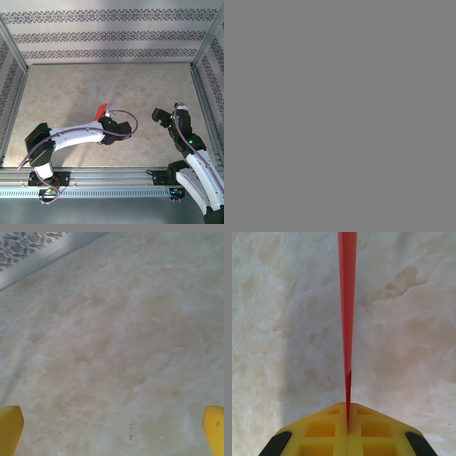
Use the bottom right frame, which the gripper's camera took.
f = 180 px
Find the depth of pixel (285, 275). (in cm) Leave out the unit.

32.6

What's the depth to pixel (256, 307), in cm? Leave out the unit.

37.3

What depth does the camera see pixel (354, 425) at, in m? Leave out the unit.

0.069

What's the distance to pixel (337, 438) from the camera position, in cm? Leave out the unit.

6.1

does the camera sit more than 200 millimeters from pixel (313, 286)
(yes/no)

Yes

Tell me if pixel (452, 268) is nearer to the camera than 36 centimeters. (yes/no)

Yes

